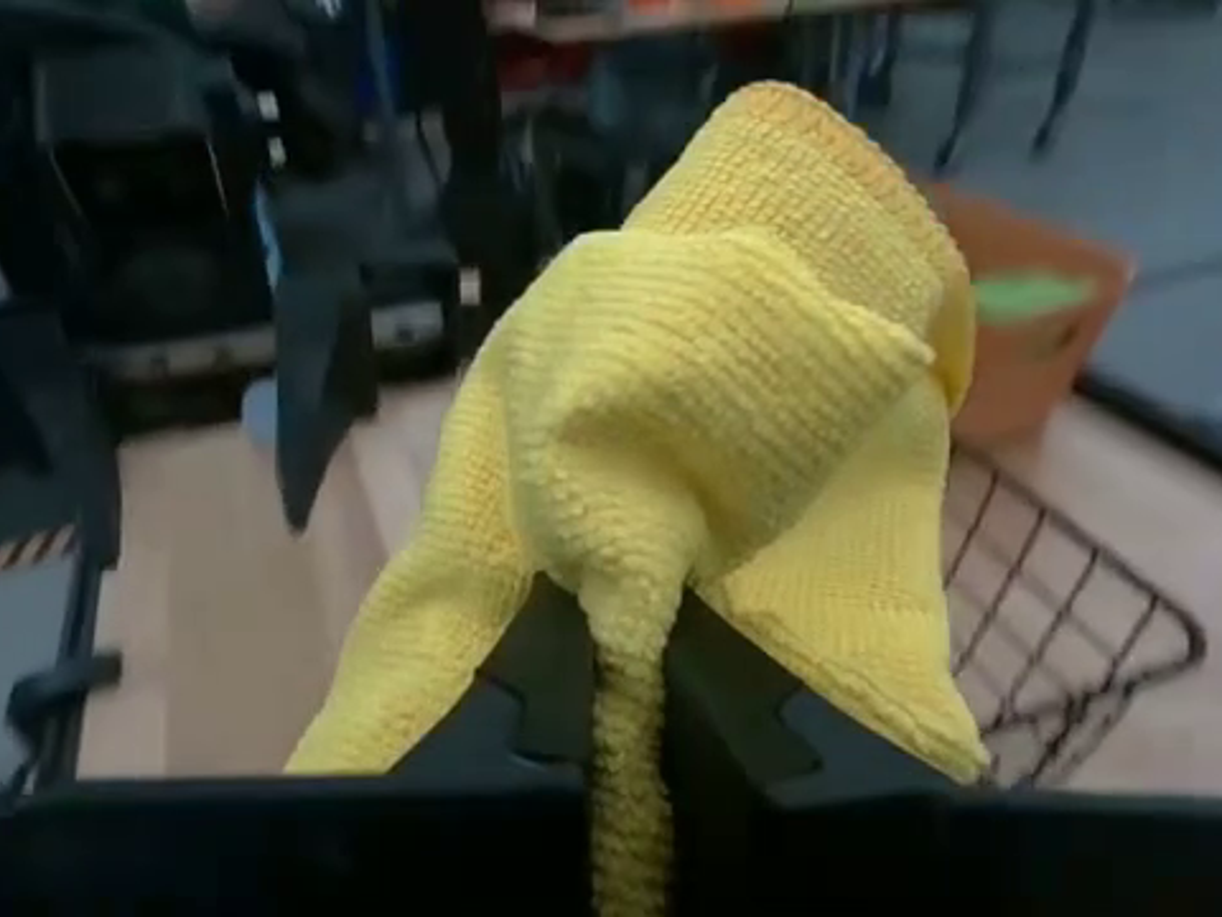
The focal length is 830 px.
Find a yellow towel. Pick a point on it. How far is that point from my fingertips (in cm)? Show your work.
Where the fingertips would meet: pixel (626, 603), depth ~ 10.9 cm
Yellow towel: pixel (698, 431), depth ~ 9.2 cm
Ahead = object depth - fingertip depth = 9.2 - 10.9 = -1.7 cm
Right of the fingertips ~ 0.6 cm
Down from the fingertips ~ -2.2 cm
Distance = sqrt(ahead**2 + right**2 + down**2) = sqrt((-1.7)**2 + 0.6**2 + (-2.2)**2) = 2.8 cm
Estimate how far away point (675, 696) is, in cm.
7.9
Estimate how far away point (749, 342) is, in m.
0.09
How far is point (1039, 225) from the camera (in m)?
0.60
